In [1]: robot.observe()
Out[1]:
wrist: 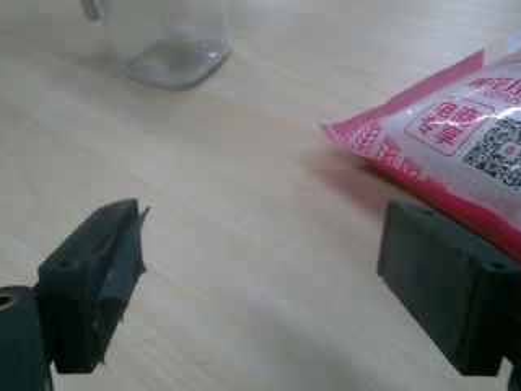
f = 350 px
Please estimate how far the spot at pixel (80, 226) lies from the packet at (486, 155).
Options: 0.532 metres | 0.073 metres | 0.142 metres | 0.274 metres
0.142 metres
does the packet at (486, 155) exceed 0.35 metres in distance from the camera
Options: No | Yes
No
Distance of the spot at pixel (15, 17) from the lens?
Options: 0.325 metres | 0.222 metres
0.325 metres
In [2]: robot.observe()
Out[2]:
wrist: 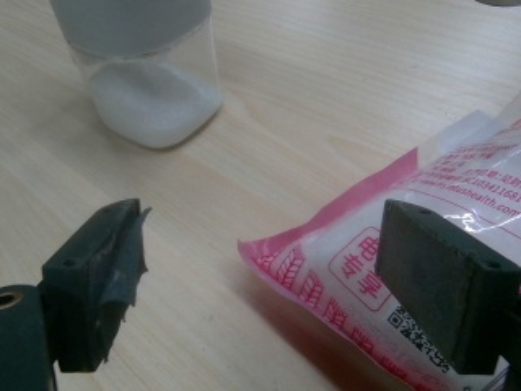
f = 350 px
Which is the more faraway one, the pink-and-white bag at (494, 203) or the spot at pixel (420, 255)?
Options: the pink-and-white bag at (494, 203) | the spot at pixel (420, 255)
the pink-and-white bag at (494, 203)
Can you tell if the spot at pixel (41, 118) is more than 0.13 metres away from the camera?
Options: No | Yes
Yes
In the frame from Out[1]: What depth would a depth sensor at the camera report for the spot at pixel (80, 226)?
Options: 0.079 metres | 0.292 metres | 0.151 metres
0.079 metres
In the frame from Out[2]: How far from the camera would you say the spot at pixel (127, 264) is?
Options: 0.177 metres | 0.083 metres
0.083 metres
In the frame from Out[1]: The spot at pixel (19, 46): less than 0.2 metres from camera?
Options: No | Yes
No
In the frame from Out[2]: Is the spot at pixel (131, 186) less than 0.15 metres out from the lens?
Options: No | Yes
No
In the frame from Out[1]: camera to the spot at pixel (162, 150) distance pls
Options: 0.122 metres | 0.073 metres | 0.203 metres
0.203 metres
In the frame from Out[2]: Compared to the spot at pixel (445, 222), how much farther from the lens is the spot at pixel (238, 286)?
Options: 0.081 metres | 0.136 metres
0.081 metres
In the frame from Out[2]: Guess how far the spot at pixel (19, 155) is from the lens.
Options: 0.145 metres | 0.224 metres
0.224 metres
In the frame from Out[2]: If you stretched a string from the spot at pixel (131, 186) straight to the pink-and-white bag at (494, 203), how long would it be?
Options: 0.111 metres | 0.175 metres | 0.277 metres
0.175 metres
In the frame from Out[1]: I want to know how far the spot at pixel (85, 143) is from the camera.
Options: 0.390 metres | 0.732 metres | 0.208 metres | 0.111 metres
0.208 metres
